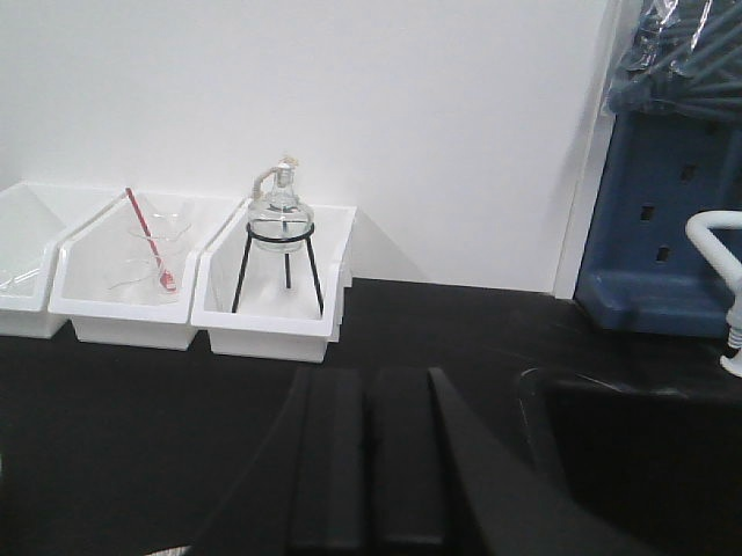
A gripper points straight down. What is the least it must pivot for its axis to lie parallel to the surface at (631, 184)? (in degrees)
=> 1 deg
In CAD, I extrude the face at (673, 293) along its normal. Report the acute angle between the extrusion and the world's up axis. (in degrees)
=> 6 deg
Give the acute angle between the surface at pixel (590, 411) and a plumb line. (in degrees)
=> 89 deg
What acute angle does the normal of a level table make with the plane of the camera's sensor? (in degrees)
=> 29 deg
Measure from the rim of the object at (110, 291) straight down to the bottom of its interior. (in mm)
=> 97 mm
